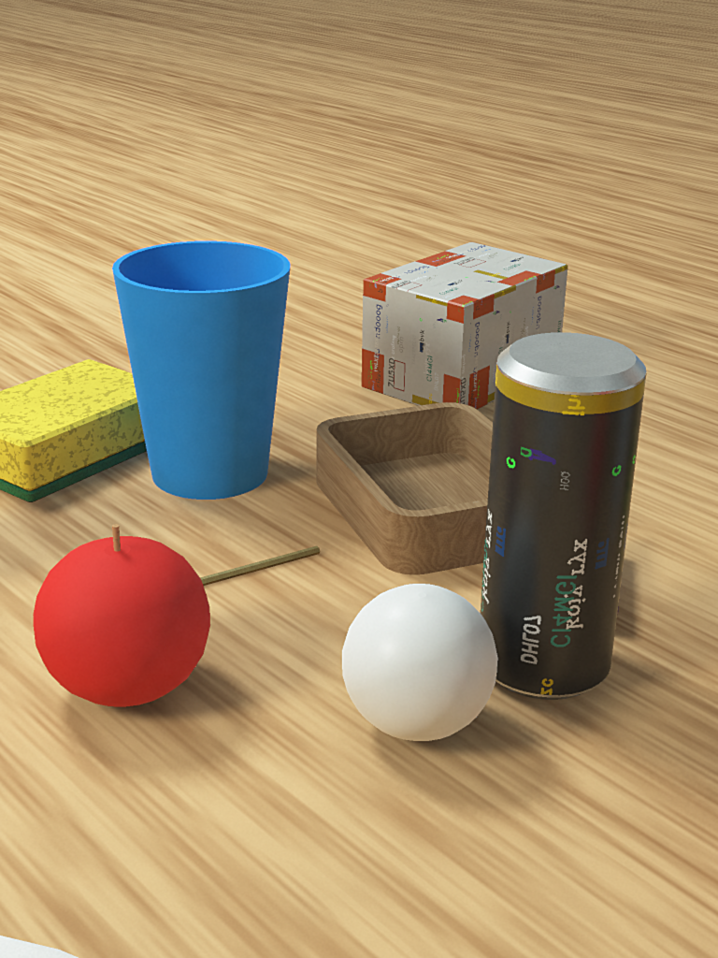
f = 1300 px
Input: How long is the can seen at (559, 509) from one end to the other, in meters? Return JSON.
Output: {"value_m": 0.139}
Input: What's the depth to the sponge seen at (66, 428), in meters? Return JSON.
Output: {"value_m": 0.649}
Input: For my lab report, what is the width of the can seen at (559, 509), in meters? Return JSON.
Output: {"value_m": 0.052}
